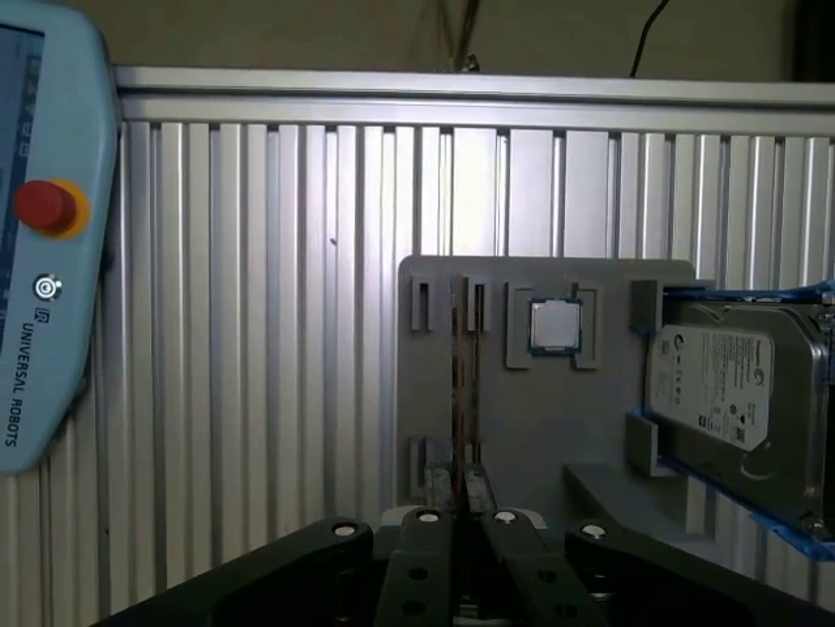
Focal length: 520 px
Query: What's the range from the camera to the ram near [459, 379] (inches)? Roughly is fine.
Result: 14
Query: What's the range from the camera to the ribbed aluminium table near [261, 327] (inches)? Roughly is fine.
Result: 14
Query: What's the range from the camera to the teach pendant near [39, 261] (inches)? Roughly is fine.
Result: 13
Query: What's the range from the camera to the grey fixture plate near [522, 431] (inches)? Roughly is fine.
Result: 14
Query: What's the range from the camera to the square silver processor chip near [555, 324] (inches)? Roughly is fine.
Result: 13
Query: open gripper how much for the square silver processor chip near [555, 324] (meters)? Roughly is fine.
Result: 0.03
